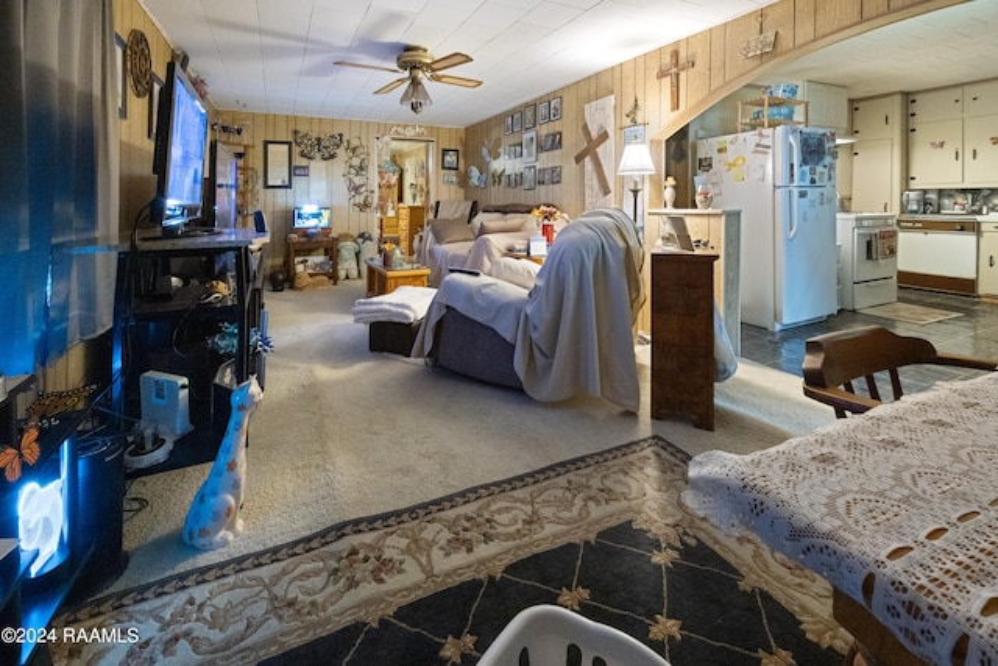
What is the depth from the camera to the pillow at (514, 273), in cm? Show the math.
Edge pixels: (493, 262), (536, 278)
Actual size across the view ≈ 31.4 cm
Size in the image = √((536 - 493)² + (278 - 262)²) = 46 px
Focal length ≈ 550 px
Depth = focal length · actual size / size in the image = 550 · 31.4 / 46 = 375.4 cm
